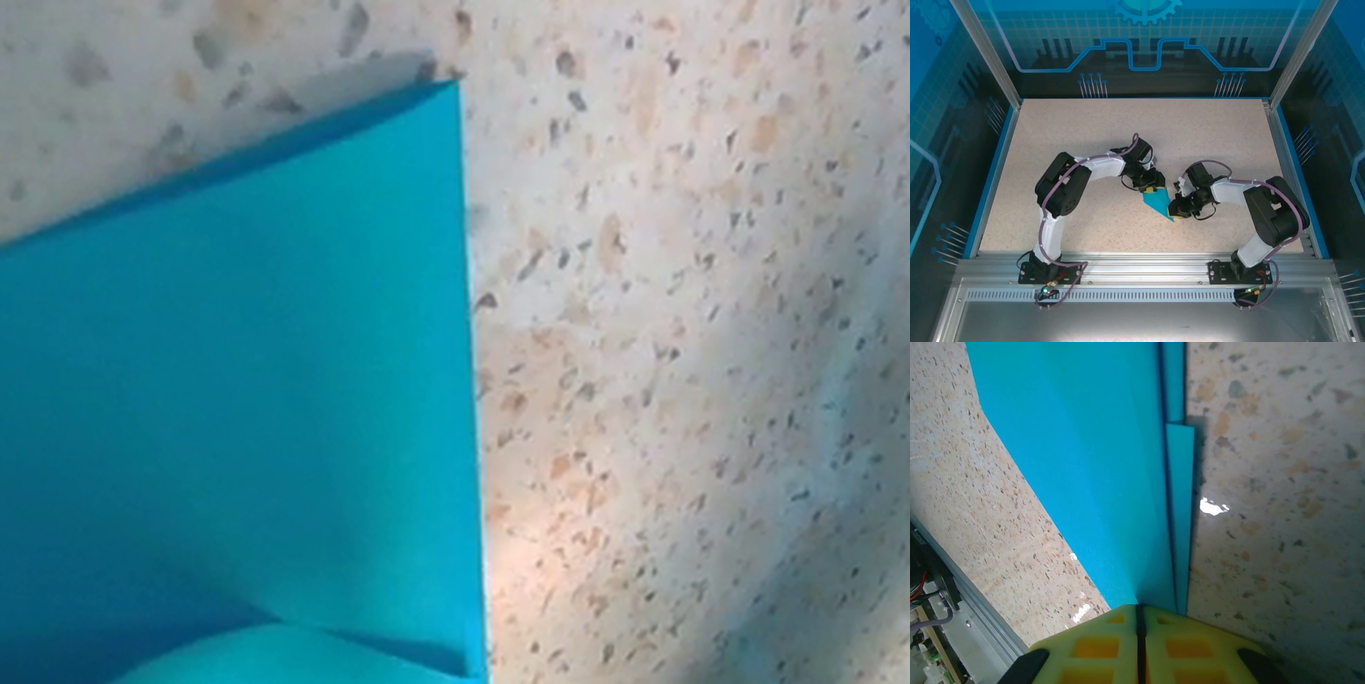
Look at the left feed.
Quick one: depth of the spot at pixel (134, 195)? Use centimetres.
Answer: 6.7 centimetres.
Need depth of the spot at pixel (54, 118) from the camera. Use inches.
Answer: 2.4 inches.
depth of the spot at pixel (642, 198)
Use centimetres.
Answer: 10.6 centimetres.
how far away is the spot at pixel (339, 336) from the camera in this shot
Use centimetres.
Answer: 8.1 centimetres.
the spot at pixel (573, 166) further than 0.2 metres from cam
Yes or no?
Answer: No.
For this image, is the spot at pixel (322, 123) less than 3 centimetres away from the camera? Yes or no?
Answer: No.
